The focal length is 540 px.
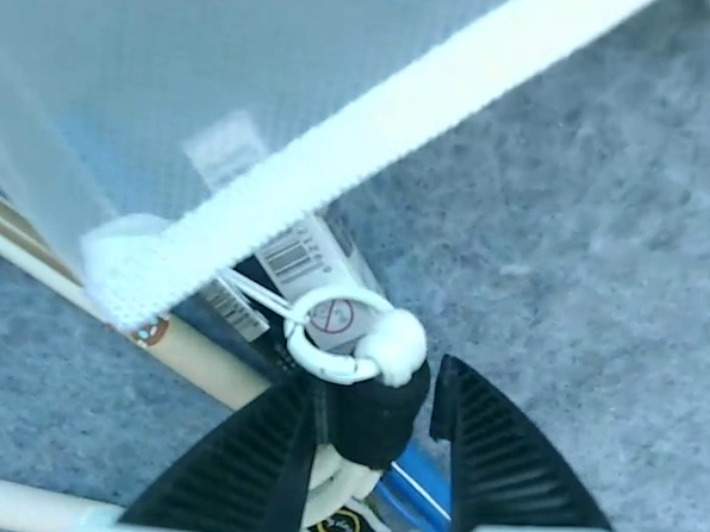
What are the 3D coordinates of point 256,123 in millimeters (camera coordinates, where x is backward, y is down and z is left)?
(-105, -27, 19)

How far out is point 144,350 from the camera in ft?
0.464

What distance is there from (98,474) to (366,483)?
0.087 m

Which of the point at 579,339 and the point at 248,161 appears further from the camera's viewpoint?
the point at 579,339

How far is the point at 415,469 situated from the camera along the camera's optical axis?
0.458 ft

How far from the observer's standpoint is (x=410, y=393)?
107 mm

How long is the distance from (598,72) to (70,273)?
122 millimetres

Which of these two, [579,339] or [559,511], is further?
[579,339]

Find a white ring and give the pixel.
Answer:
(330,335)

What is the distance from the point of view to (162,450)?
153mm

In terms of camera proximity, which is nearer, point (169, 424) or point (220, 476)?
point (220, 476)

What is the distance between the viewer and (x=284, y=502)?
0.092 metres

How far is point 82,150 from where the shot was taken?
0.120m

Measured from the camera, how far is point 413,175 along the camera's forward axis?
0.118 meters

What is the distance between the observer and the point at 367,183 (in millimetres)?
120

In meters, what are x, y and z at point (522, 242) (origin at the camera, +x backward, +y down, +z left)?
(-0.123, -0.006, -0.039)

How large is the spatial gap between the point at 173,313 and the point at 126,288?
0.049m

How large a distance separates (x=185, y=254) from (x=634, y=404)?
0.119 m
